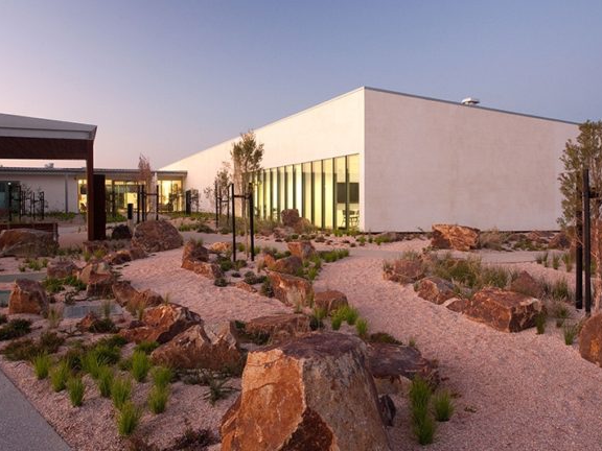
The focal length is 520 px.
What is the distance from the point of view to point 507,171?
20.6m

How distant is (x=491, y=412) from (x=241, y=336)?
2.90 meters

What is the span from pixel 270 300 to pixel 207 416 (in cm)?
427

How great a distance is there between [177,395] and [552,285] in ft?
21.8

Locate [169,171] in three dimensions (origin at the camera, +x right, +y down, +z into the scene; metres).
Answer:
(-12.02, -4.93, 47.46)

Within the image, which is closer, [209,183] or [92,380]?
[92,380]

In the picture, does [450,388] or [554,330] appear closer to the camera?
[450,388]

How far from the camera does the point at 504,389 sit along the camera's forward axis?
189 inches

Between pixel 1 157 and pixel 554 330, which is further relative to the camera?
pixel 1 157

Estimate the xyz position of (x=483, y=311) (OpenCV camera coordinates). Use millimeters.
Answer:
(2411, 1140, 6843)

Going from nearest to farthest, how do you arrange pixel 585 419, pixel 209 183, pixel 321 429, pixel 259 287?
pixel 321 429
pixel 585 419
pixel 259 287
pixel 209 183

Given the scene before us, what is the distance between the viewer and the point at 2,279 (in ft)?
34.2

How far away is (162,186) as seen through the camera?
171 ft

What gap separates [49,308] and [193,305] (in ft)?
6.73

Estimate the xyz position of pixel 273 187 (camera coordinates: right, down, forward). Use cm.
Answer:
(-145, -200, 2711)

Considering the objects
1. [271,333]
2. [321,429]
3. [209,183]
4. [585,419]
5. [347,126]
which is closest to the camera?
[321,429]

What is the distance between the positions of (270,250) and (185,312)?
22.5 ft

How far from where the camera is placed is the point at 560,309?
7052 mm

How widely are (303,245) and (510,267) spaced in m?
4.42

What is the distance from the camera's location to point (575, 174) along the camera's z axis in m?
7.40

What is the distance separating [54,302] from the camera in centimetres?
823

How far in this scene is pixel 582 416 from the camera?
4.25 meters

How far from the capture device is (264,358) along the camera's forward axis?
10.1 ft
